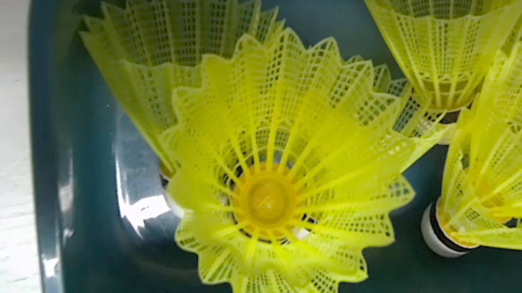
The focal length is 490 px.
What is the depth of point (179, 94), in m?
0.13
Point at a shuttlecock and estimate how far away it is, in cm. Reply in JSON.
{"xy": [292, 152], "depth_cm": 15.4}
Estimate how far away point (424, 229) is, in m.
0.23
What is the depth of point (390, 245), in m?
0.24
